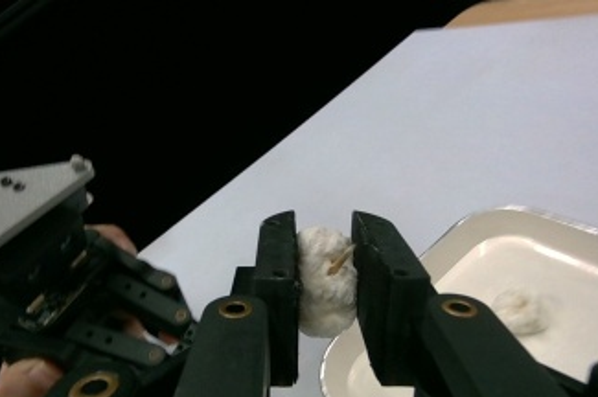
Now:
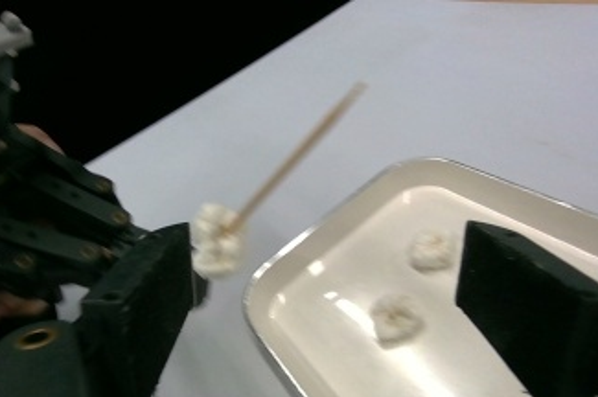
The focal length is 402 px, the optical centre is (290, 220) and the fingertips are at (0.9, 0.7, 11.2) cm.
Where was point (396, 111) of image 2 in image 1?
[464, 151]
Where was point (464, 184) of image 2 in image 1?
[546, 233]
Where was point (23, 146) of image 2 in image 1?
[99, 250]
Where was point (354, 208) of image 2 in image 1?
[426, 266]
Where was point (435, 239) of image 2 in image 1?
[519, 302]
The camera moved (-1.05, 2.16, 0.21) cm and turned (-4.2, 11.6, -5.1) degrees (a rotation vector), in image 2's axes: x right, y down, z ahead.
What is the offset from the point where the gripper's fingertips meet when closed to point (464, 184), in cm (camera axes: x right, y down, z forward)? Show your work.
Match in image 1: (546, 233)
Lens distortion: small
Corrected for the turn = (546, 233) rotated by (4.2, -11.6, 5.1) degrees = (443, 221)
Disparity in y = 221 - 184 = 37 px
Pixels from centre = 221 - 220 = 1 px
Depth = (focal length * move down - pixels from centre * move ahead) / disparity = (402 * 2.16 - 1 * 0.21) / 37 = (868.32 - 0.21) / 37 = 868.11 / 37 = 23.5 cm
Right of the camera = (x - centre x) * depth / focal length = (464 - 290) * 23.5 / 402 = 10.2 cm
Down from the camera = (y - centre y) * depth / focal length = (184 - 220) * 23.5 / 402 = -2.1 cm
From the fingertips = (right, down, depth) - fingertips = (10.2, -2.1, 23.5) - (0.9, 0.7, 11.2) = (9.3, -2.8, 12.3) cm
Between the fingers? no
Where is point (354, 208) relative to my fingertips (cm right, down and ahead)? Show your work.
Match in image 1: (426, 266)
Lens distortion: small
Corrected for the turn = (426, 266) rotated by (4.2, -11.6, 5.1) degrees = (336, 243)
Disparity in y = 243 - 208 = 35 px
Pixels from centre = 243 - 220 = 23 px
Depth = (focal length * move down - pixels from centre * move ahead) / disparity = (402 * 2.16 - 23 * 0.21) / 35 = (868.32 - 4.83) / 35 = 863.49 / 35 = 24.7 cm
Right of the camera = (x - centre x) * depth / focal length = (354 - 290) * 24.7 / 402 = 3.9 cm
Down from the camera = (y - centre y) * depth / focal length = (208 - 220) * 24.7 / 402 = -0.7 cm
From the fingertips = (right, down, depth) - fingertips = (3.9, -0.7, 24.7) - (0.9, 0.7, 11.2) = (3.0, -1.4, 13.5) cm
Between the fingers? no
